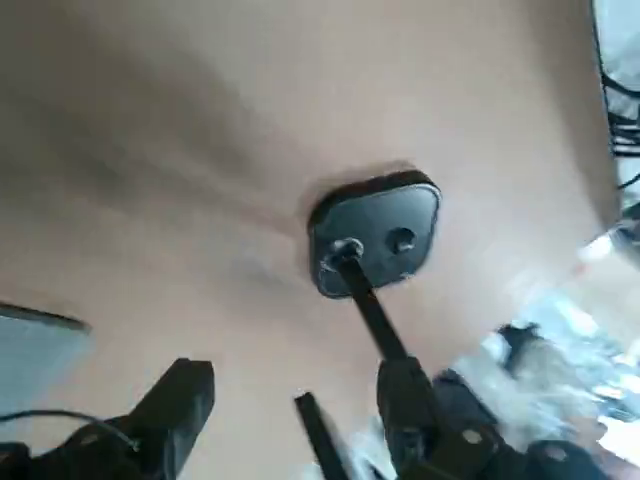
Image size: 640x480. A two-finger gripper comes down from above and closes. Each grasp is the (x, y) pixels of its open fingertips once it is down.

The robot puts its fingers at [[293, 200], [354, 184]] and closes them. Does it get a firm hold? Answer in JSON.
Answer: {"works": false, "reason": "finger_hits_object"}

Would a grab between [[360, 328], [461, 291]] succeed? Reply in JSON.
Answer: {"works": true}

